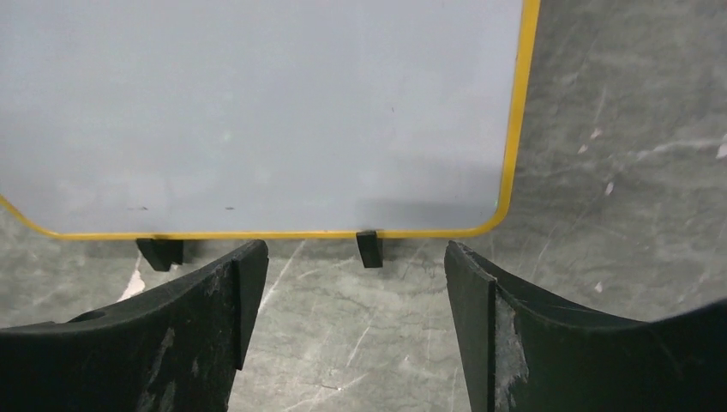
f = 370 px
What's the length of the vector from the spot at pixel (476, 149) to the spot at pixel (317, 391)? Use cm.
~19.6 cm
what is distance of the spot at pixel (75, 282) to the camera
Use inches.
~12.2 in
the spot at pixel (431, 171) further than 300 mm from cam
no
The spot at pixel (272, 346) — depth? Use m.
~0.271 m
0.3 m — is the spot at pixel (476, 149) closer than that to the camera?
yes
